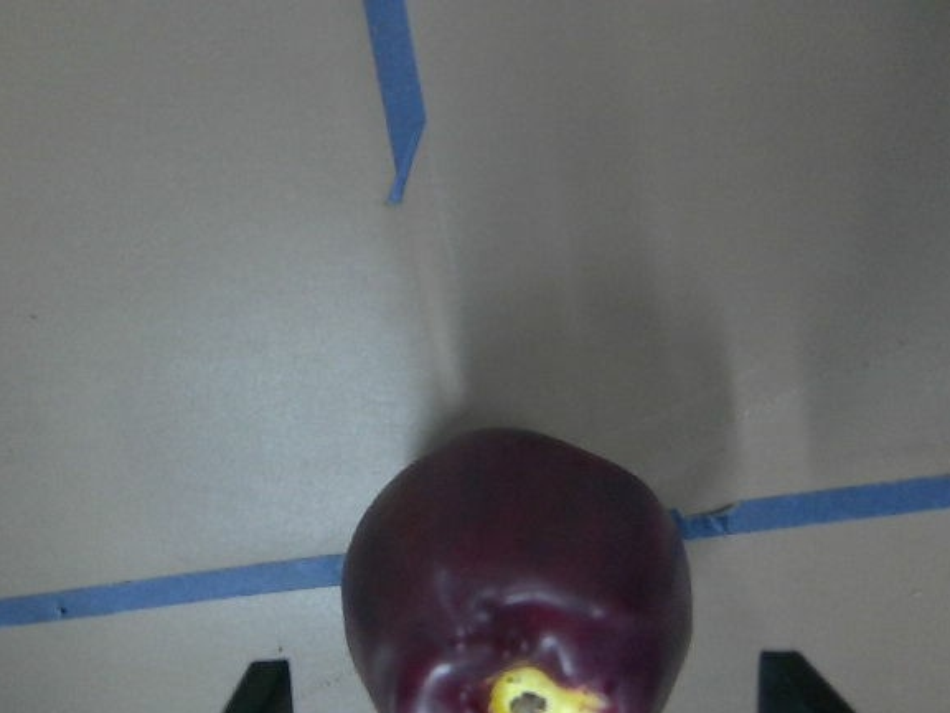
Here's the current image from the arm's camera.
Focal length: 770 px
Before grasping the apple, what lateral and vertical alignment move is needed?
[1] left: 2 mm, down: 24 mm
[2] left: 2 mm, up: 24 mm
[2]
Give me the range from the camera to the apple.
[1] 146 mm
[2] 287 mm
[1]
